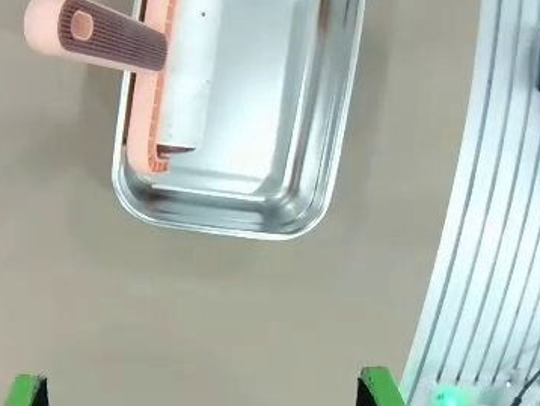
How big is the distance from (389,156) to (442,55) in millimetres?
85

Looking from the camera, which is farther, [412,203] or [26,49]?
[412,203]

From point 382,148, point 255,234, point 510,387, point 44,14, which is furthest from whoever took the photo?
point 510,387

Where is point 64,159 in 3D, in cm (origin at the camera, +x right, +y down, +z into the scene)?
(-13.1, -2.9, 33.4)

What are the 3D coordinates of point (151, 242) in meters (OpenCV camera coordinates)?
(-0.078, 0.026, 0.358)

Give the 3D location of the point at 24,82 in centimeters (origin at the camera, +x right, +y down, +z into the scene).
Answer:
(-15.3, -7.9, 31.8)

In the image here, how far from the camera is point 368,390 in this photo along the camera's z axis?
5.08 inches

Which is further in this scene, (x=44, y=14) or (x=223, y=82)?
(x=223, y=82)

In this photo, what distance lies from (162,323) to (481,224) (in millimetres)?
388

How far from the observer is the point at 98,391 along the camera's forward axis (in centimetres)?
37.1

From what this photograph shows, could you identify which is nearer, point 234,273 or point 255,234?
point 255,234

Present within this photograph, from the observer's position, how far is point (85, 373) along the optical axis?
366 mm

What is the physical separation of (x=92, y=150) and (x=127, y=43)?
127 mm

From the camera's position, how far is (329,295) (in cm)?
39.7

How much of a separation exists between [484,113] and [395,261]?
256mm

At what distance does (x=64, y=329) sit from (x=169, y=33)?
0.21m

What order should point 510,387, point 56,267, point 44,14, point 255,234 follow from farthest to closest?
point 510,387
point 56,267
point 255,234
point 44,14

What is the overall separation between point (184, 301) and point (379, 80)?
0.20 metres

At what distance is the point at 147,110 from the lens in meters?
0.28

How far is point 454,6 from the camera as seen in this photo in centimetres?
37.6

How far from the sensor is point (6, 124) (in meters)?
0.32

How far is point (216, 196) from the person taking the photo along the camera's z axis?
355 millimetres

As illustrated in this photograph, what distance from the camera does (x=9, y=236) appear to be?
33.5 centimetres
